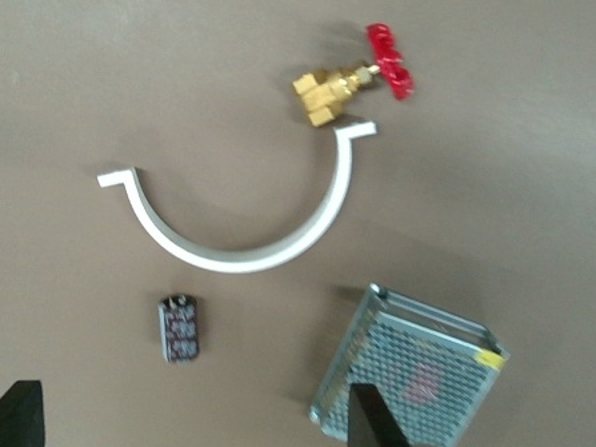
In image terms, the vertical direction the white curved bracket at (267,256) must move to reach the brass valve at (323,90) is up.
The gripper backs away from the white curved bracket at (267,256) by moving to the left.
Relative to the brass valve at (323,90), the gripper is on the left.
